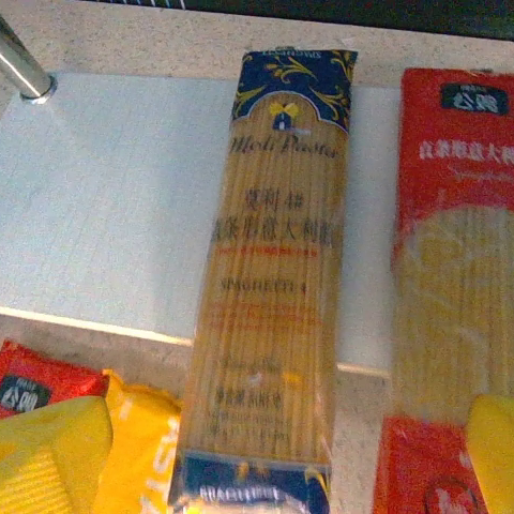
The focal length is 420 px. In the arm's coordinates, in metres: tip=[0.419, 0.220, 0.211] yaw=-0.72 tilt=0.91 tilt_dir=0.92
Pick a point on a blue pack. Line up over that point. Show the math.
Blue pack: pixel (274, 268)
Going straight down, the gripper lands at: (308, 439)
Offset right in the picture ≈ -0.015 m
Offset up in the picture ≈ 0.084 m
Picture right, in the arm's axes = (cos(yaw), sin(yaw)) = (cos(-0.72), sin(-0.72)) = (0.752, -0.659)
Picture up, in the arm's axes = (-sin(yaw), cos(yaw)) = (0.659, 0.752)
Move = offset right · picture right + offset up · picture up = -0.015 · (0.752, -0.659) + 0.084 · (0.659, 0.752) = (0.044, 0.073) m
Goal = tip + move = (0.419, 0.220) + (0.044, 0.073) = (0.463, 0.293) m
Distance to move = √(0.044² + 0.073²) = 0.085 m
Lined up before moving (within 0.02 m)? 0.085 ≥ 0.02, so no
